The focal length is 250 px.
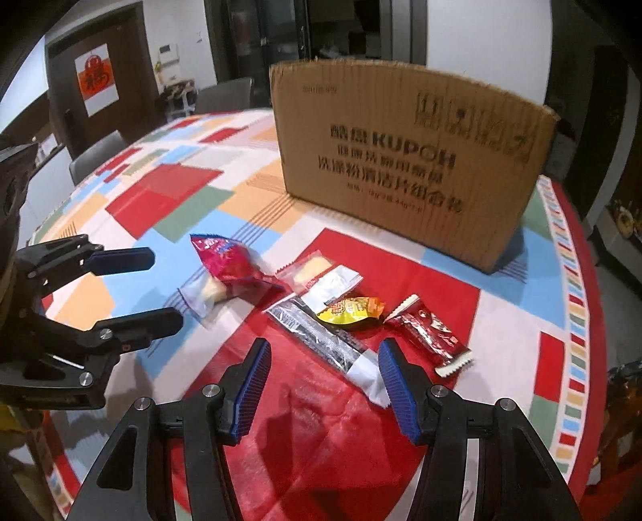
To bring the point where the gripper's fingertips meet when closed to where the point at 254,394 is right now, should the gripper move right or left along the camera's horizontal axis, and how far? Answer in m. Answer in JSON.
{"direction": "left", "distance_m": 0.029}

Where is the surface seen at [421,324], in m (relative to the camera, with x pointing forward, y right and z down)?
(0.150, 0.063, 0.032)

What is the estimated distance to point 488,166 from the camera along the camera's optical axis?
0.415 ft

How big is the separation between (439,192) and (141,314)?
20.9 cm

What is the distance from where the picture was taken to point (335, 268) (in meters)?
0.184

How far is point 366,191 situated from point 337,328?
12.2 cm

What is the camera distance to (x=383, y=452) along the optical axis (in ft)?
0.384

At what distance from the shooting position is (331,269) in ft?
0.604

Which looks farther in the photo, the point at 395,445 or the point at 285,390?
the point at 285,390

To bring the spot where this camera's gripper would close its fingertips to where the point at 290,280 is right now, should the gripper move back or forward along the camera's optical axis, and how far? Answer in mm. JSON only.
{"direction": "forward", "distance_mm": 64}

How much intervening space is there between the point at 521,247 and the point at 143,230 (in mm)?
471

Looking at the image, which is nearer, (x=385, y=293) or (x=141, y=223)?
(x=385, y=293)

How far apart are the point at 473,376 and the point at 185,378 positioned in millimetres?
207

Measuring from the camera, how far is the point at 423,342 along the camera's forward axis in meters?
0.146

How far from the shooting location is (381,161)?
0.176 m

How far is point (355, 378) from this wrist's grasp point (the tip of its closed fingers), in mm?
30

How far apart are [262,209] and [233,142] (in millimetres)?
289

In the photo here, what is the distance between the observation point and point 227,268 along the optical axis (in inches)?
6.64

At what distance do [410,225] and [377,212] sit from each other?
0.109 ft

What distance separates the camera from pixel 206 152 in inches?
16.41

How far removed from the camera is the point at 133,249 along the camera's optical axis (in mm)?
142

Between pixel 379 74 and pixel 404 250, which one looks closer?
pixel 379 74

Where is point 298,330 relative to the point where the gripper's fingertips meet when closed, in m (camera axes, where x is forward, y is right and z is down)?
(0.028, -0.018, -0.001)

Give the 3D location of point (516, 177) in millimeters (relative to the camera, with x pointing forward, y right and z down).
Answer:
(117, 127, -65)

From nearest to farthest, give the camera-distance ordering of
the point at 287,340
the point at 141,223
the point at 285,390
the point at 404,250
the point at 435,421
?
the point at 435,421 → the point at 285,390 → the point at 287,340 → the point at 404,250 → the point at 141,223

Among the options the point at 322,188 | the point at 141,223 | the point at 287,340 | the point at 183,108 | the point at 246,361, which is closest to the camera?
the point at 246,361

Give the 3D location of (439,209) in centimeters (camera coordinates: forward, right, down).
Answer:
(17.6, 9.0, -5.3)
